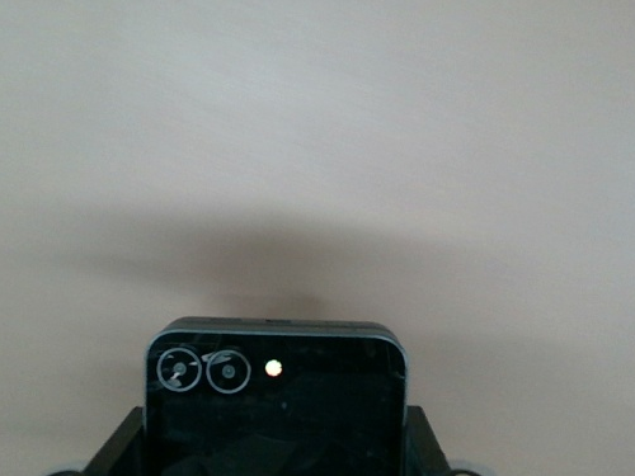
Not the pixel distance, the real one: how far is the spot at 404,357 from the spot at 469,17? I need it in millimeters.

The distance is about 163 millimeters.

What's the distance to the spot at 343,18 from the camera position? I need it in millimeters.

Around 216 millimeters.

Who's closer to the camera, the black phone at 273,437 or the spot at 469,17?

The black phone at 273,437 is nearer.

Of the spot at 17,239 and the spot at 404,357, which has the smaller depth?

That's the spot at 404,357.

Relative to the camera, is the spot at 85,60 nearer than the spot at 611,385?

yep

